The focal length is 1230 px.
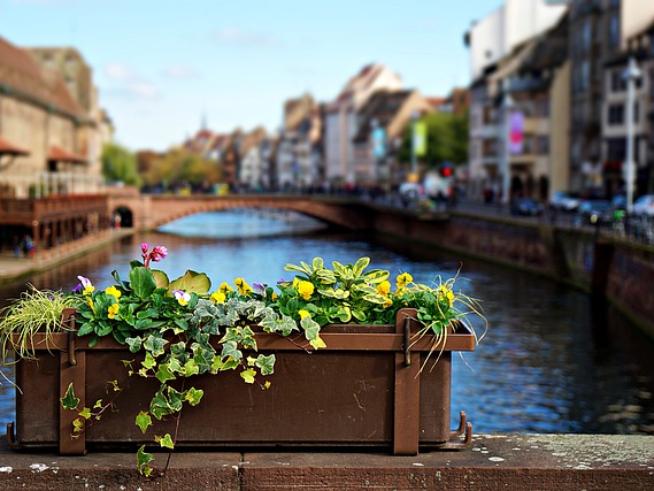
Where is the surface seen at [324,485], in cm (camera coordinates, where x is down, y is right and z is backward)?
(118, -1, -602)

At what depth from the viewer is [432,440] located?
632cm

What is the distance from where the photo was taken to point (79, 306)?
6145 mm

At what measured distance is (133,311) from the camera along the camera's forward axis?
6082 millimetres

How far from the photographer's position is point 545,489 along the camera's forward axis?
6.06 meters

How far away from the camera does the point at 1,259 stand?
53855 millimetres

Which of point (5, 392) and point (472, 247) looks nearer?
point (5, 392)

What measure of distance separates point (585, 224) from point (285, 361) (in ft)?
150

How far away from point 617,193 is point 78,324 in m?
73.5

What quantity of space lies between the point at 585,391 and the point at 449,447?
19.2m

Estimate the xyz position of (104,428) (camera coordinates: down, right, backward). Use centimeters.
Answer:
(92, -113, -619)

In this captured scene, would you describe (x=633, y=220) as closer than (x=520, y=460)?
No

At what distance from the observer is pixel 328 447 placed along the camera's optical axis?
6286 mm

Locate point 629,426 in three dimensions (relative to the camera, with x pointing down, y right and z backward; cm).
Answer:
(313, 525, -2140)

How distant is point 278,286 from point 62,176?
68.5 meters

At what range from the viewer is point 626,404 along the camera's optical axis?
23.4m

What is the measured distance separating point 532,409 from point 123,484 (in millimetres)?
17620

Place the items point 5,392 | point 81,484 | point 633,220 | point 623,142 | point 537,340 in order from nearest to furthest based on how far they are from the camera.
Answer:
point 81,484 < point 5,392 < point 537,340 < point 633,220 < point 623,142

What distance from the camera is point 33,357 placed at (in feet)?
20.1

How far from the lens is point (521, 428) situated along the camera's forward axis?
21.0 metres

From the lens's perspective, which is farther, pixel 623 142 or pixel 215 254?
pixel 623 142

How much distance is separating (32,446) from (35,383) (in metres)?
0.33

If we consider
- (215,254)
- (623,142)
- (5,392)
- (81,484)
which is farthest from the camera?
(623,142)
